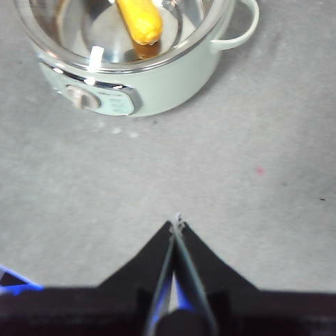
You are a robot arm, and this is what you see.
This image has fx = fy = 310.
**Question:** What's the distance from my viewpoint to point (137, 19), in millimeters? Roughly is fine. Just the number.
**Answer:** 364

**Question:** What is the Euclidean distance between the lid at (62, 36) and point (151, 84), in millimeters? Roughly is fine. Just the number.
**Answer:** 155

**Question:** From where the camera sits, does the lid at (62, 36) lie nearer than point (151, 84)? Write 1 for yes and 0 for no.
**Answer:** 0

